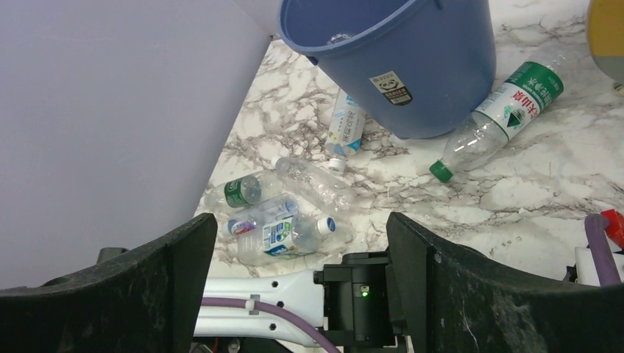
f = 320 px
**What forward advance puts the fingertips level with the white-capped bottle at (287, 239) (mm)? Tell me briefly.**
Looks like 188 millimeters.

**What is the lateral distance, with direction, from the gripper tips to the white-capped bottle at (287, 239) (mm)? Tell me briefly.**
37 millimeters to the left.

